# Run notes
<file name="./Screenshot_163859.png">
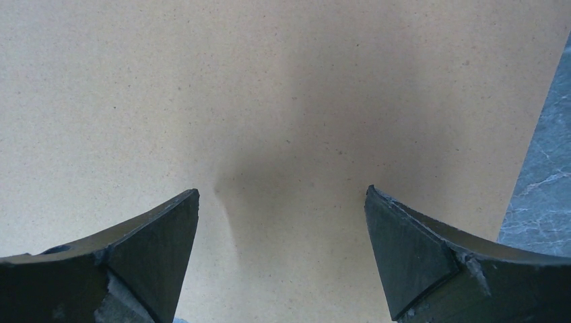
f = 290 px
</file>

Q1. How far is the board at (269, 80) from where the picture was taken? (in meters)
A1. Roughly 0.163 m

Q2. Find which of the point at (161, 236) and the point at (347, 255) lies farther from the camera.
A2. The point at (347, 255)

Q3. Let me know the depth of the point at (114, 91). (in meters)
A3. Roughly 0.180 m

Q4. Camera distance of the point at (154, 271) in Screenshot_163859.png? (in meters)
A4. Roughly 0.099 m

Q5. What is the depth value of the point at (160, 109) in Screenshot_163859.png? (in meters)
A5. Roughly 0.175 m

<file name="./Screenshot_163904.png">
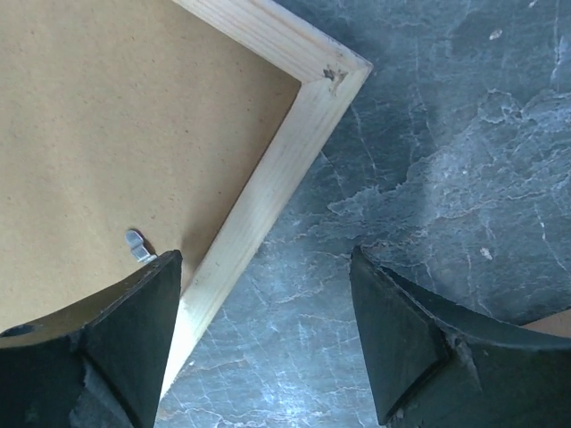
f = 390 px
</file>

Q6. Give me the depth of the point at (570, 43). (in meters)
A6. Roughly 0.120 m

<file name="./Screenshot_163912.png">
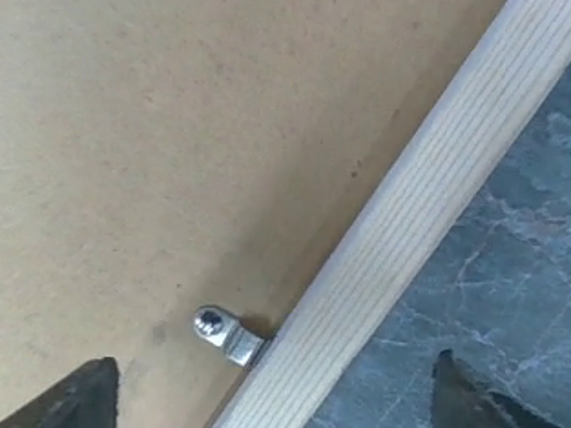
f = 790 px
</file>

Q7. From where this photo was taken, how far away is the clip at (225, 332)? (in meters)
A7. Roughly 0.178 m

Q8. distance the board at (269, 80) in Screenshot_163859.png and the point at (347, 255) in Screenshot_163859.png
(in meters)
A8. Roughly 0.106 m

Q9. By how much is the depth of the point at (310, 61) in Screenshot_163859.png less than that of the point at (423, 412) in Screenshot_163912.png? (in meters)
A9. 0.027 m

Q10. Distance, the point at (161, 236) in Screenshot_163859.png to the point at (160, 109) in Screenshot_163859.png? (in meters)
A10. Roughly 0.098 m

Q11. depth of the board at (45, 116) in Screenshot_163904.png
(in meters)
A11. Roughly 0.147 m

